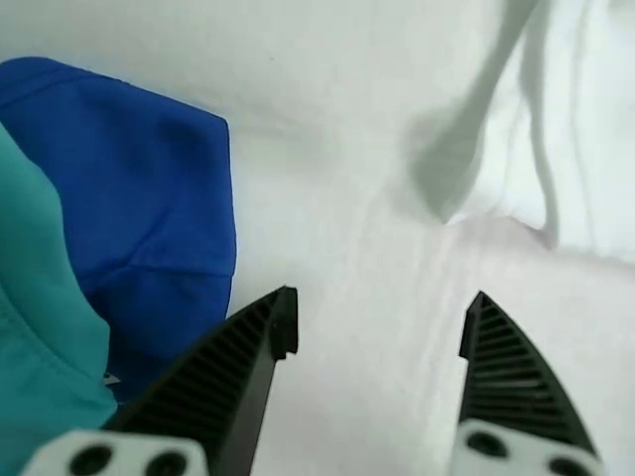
<question>Distance of the point at 404,240 from camera < 40 cm? (yes/no)</question>
<answer>yes</answer>
<question>Range to the teal shirt at 41,336, in cm? Roughly is fine.</question>
<answer>Looks like 14 cm.</answer>
<question>Next: the point at 60,35 or the point at 508,277, which is closer to the camera?</question>
<answer>It looks like the point at 60,35 is nearer.</answer>
<question>Depth of the blue shirt at 148,197 from the viewer, in cm? Roughly is fine.</question>
<answer>Depth: 16 cm.</answer>
<question>Compare the depth of the point at 191,307 and the point at 373,53. Which is farther?</question>
<answer>Farther: the point at 191,307</answer>
<question>how far away is the point at 104,271 from the camera in this shot
Give it in cm. Roughly is fine.</question>
<answer>It's about 16 cm away.</answer>
<question>Find the distance between the point at 344,207 and the camera. Give it in cm. Roughly is fine.</question>
<answer>Looks like 18 cm.</answer>
